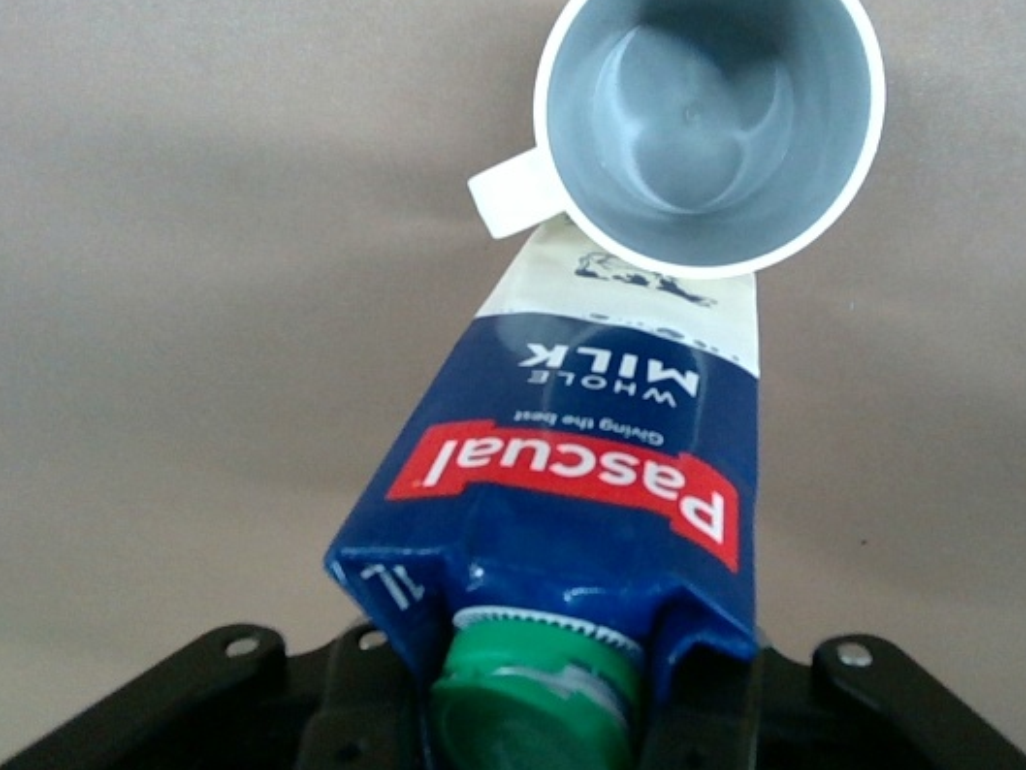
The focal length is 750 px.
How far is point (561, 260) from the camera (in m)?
0.178
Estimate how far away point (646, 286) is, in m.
0.170
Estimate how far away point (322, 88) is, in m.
0.271
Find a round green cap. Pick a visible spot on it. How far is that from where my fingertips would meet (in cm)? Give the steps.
Where the fingertips would meet: pixel (567, 608), depth ~ 16.4 cm
Round green cap: pixel (534, 699), depth ~ 9.4 cm
Forward = object depth - fingertip depth = 9.4 - 16.4 = -7.0 cm
Right of the fingertips ~ 0.0 cm
Down from the fingertips ~ -1.5 cm
Total distance = sqrt(forward**2 + right**2 + down**2) = sqrt((-7.0)**2 + 0.0**2 + (-1.5)**2) = 7.2 cm
